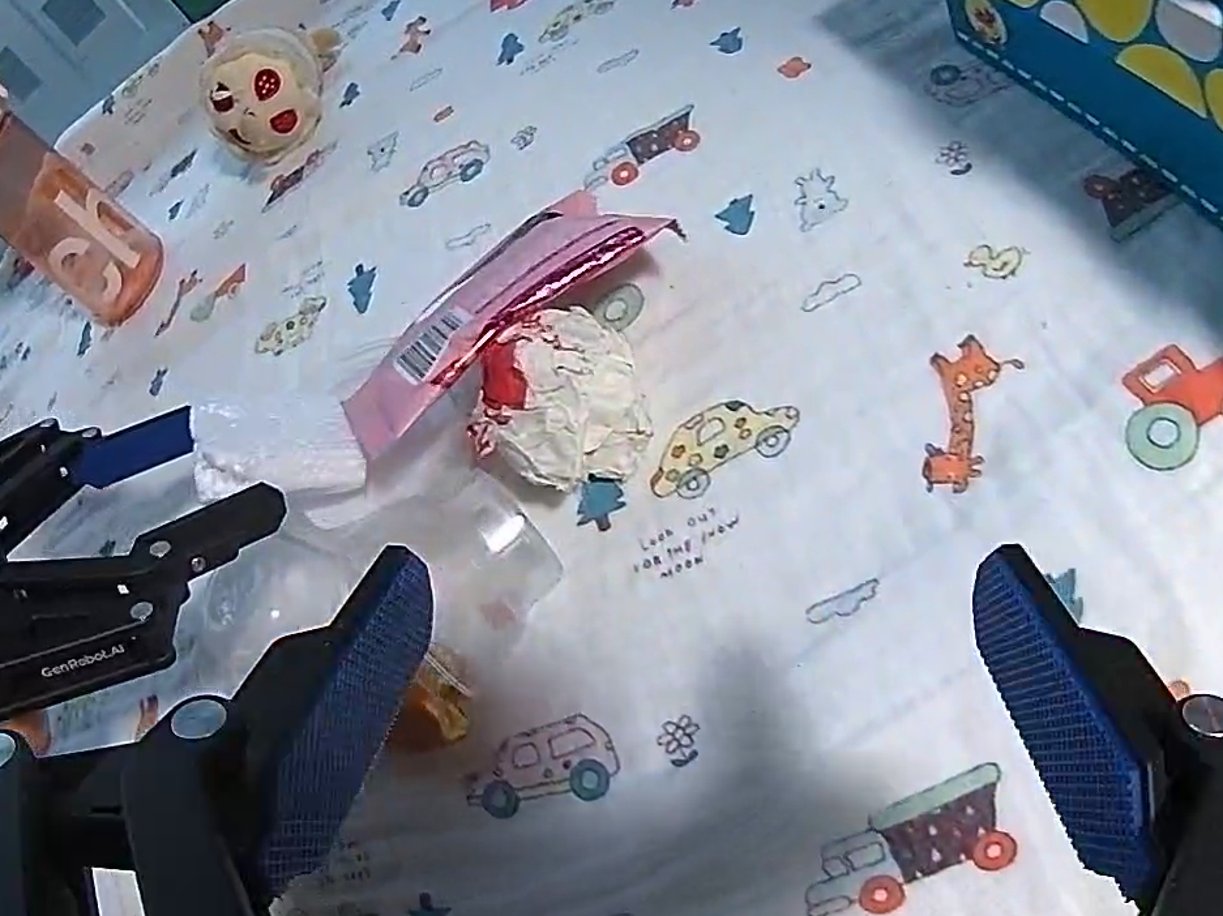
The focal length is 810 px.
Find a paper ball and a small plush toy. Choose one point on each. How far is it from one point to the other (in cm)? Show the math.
Paper ball: pixel (569, 410), depth ~ 23.9 cm
Small plush toy: pixel (263, 97), depth ~ 42.3 cm
Gap in the image plane ~ 28.4 cm
Depth gap = 42.3 - 23.9 = 18.4 cm
Straight-line distance = sqrt(gap in the image plane**2 + depth gap**2) = sqrt(28.4**2 + 18.4**2) = 33.8 cm
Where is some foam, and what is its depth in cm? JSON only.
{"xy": [295, 449], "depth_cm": 25.1}
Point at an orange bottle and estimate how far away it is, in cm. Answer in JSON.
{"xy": [47, 214], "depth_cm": 38.1}
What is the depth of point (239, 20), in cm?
54.3
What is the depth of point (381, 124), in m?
0.436
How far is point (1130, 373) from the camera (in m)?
0.213
